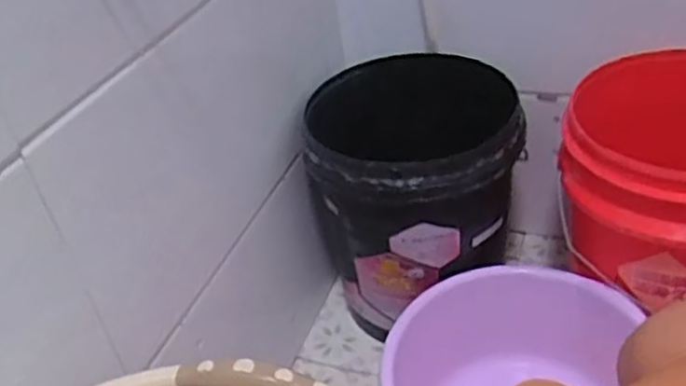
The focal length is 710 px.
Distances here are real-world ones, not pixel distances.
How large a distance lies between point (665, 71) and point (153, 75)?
2.259ft

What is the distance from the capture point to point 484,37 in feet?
4.402

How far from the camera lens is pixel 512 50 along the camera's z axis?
4.458 ft

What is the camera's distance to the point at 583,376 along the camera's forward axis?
1.053 metres

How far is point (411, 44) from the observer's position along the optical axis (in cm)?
133.0

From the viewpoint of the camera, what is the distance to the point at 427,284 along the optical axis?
3.426 feet

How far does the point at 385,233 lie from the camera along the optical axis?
99.4 centimetres

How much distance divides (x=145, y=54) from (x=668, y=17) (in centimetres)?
95.7

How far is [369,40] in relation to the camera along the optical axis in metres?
1.322

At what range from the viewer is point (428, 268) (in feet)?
3.352

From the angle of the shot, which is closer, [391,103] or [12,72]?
[12,72]

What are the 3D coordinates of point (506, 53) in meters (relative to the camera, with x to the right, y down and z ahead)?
(0.313, -0.267, 1.367)

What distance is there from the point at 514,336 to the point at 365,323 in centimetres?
26.0

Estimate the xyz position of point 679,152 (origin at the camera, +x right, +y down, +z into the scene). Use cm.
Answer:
(48.3, -5.8, 102.2)

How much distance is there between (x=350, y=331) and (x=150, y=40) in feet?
2.099

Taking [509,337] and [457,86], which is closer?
[509,337]

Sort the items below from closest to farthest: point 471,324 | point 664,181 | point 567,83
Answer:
point 664,181
point 471,324
point 567,83

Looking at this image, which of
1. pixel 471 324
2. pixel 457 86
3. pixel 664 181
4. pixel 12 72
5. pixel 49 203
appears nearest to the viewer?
pixel 12 72

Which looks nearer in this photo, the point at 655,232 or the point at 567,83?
the point at 655,232

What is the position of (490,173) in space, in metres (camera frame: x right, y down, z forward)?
(0.194, -0.025, 0.939)

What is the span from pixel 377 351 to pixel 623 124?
1.694 ft

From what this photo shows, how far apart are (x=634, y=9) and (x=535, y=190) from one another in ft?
1.169

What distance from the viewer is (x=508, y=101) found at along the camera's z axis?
1.158 meters
